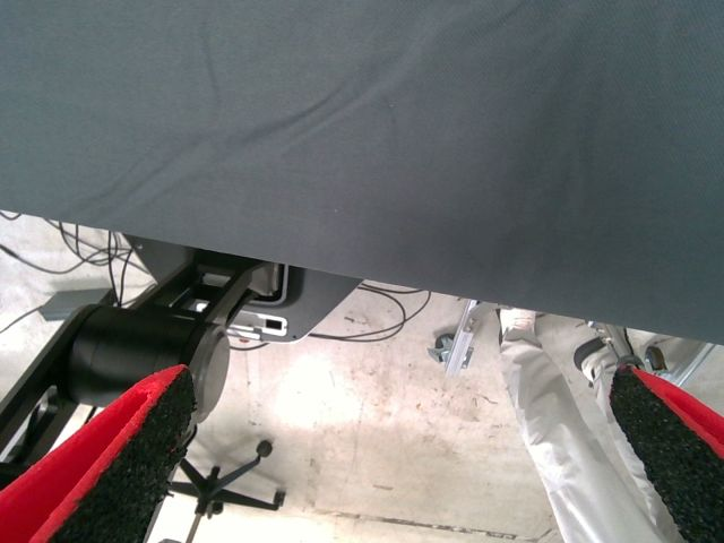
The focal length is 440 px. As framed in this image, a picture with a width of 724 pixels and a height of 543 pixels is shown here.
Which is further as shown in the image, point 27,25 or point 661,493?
point 27,25

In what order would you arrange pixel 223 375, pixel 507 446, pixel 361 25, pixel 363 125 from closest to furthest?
1. pixel 361 25
2. pixel 363 125
3. pixel 223 375
4. pixel 507 446

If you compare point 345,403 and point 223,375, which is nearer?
point 223,375

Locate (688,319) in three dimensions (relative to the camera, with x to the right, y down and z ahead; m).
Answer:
(0.178, 0.022, 0.237)

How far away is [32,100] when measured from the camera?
194 mm

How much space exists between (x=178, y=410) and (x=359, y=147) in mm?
143

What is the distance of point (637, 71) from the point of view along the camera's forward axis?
6.67 inches

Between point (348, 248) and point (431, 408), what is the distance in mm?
1505

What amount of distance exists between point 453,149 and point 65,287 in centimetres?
162.4

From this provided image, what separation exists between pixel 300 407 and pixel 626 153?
163.7cm

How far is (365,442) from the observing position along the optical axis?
5.846 ft

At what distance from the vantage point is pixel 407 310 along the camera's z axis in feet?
4.462

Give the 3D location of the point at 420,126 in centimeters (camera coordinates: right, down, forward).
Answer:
(2.4, -6.7, 18.9)

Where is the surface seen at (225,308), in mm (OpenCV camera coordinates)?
(-216, 44, 675)

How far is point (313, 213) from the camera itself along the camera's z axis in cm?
21.8

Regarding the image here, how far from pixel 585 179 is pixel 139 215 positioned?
0.717 feet

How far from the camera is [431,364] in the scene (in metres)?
1.495

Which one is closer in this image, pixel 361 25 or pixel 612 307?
pixel 361 25

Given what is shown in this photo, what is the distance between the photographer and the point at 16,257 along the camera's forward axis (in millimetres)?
1377

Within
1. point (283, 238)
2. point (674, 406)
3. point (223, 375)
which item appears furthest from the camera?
point (223, 375)

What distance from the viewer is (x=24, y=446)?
0.444m

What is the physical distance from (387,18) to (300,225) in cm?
10.1

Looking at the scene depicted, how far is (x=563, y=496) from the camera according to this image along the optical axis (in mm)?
934
